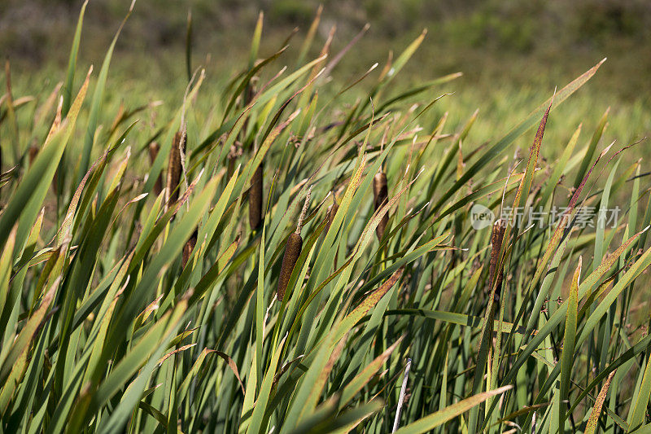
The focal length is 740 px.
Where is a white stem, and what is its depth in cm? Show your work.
Position in the image: (402, 396)
Edge pixels: (394, 431), (409, 358)
Apparent span = √((409 - 394)² + (431 - 358)²) = 75 px
True span ≈ 17.0 cm
Distance from the camera = focal length · true span / apparent span = 740 · 17.0 / 75 = 167.7 cm
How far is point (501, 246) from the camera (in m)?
1.61
